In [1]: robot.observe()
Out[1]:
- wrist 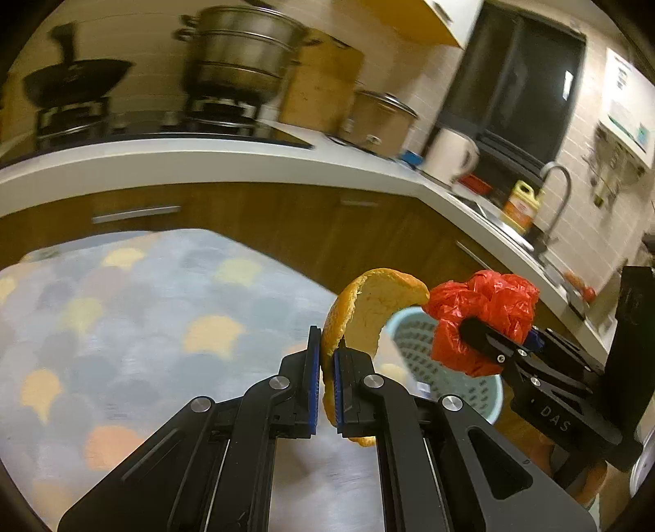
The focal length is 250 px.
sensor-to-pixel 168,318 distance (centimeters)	20.3
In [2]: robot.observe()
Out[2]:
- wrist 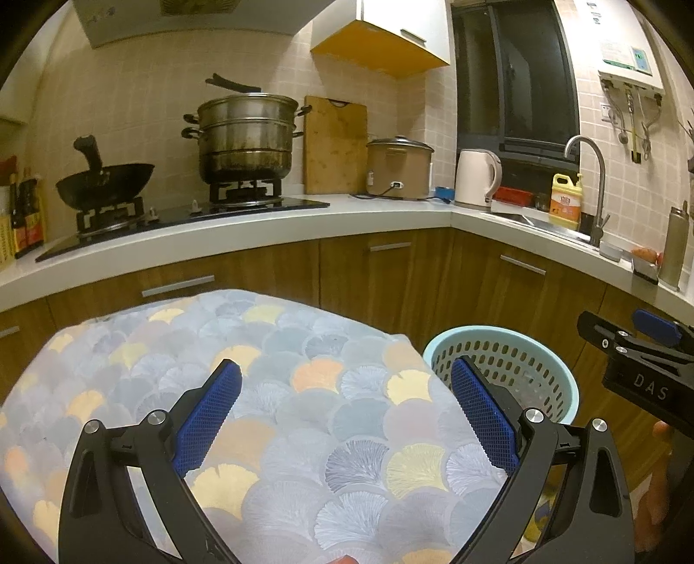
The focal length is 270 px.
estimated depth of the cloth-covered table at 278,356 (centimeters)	27.7
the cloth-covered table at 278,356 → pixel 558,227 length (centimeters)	110.7
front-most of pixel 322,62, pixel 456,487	pixel 456,487
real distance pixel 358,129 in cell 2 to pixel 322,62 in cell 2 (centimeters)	37.5
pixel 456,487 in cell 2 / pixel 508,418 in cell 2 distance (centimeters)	14.0
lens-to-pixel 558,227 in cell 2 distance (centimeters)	80.3
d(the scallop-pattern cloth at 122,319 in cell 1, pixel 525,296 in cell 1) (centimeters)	32.8
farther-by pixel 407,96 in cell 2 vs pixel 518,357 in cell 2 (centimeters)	66.6
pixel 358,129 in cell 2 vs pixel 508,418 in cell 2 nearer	pixel 508,418 in cell 2
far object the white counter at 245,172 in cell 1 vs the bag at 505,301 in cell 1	white counter
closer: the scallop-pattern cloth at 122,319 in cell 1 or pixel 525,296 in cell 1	pixel 525,296 in cell 1
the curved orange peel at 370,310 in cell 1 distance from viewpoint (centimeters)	13.5
